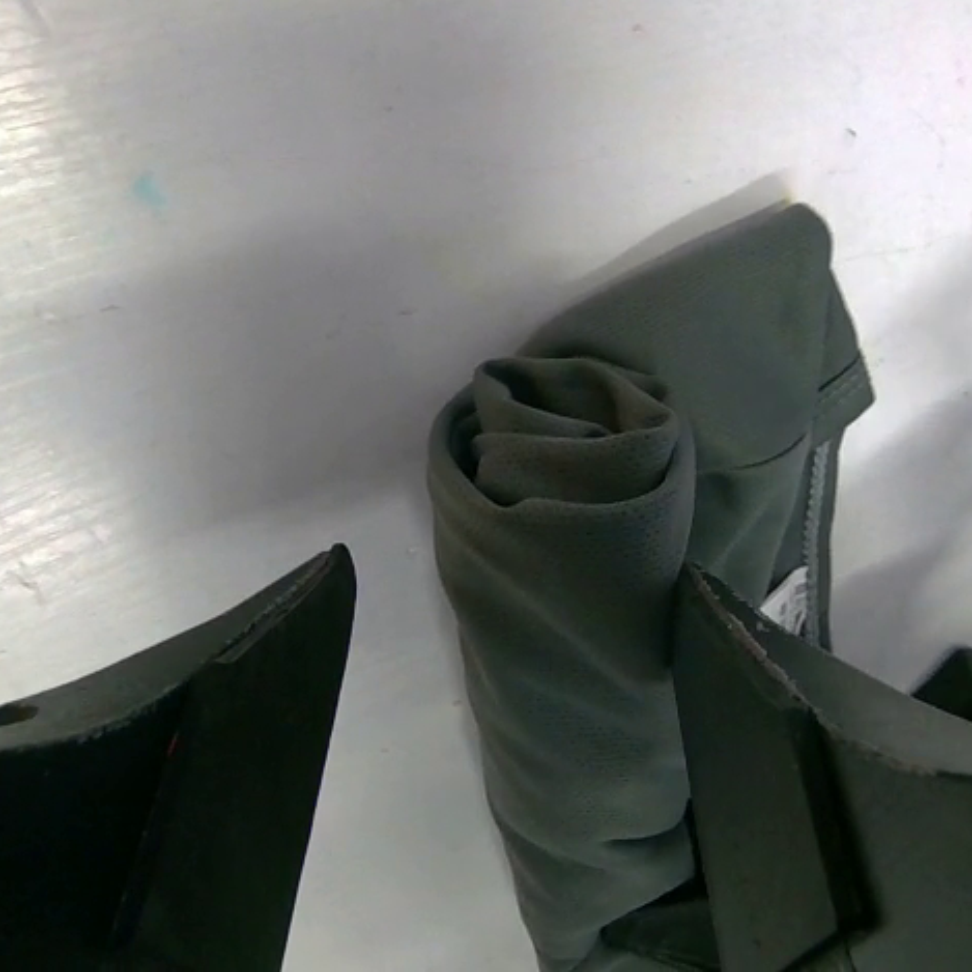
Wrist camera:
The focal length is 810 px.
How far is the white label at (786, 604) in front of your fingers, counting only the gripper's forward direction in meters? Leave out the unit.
0.047
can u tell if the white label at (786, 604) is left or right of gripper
right
